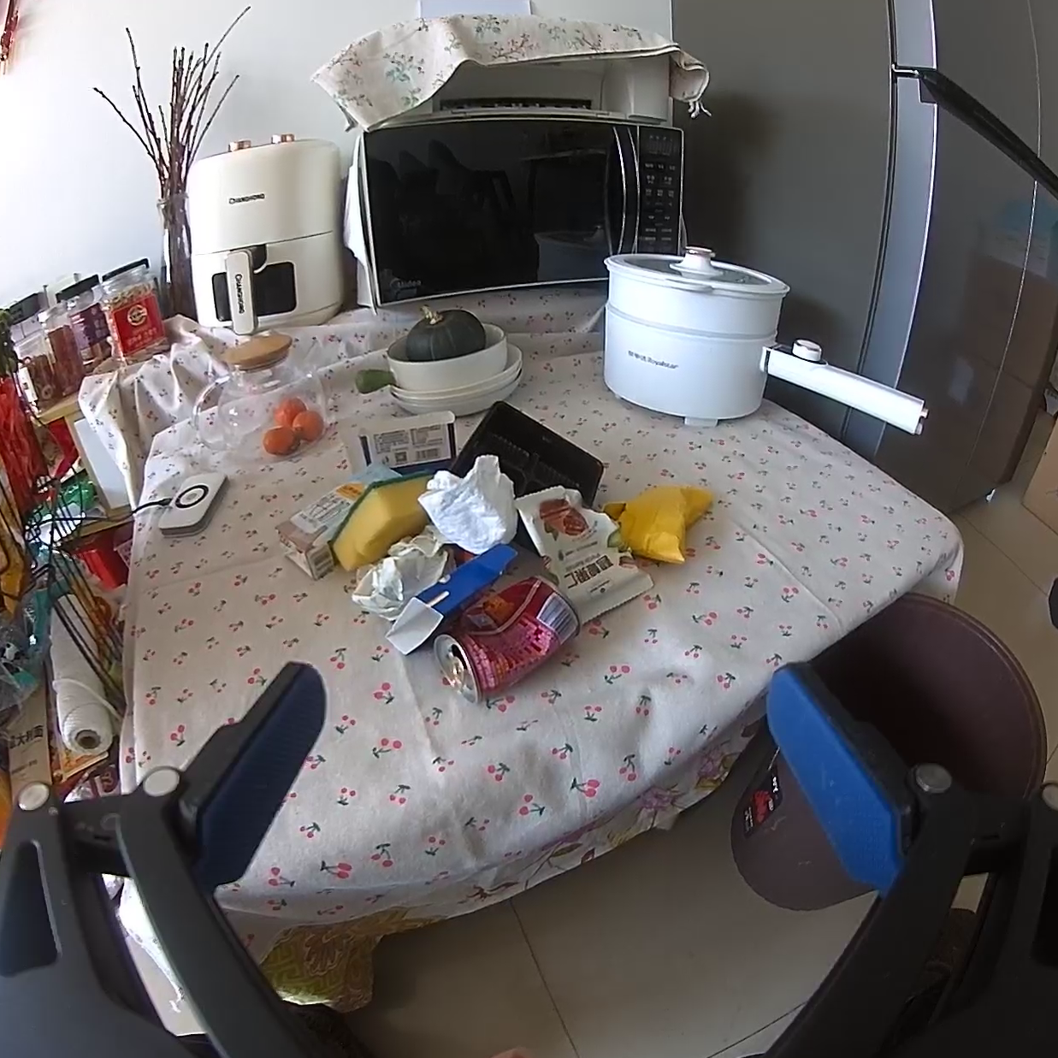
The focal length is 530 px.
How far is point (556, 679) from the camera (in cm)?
33.1
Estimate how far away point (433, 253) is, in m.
0.61
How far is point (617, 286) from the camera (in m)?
0.58
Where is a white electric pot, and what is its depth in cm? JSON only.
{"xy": [688, 324], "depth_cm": 53.9}
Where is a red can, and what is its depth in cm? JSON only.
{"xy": [507, 633], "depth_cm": 32.9}
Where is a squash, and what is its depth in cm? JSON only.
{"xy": [446, 336], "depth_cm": 59.5}
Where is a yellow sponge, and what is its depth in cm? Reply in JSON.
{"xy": [388, 513], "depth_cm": 34.7}
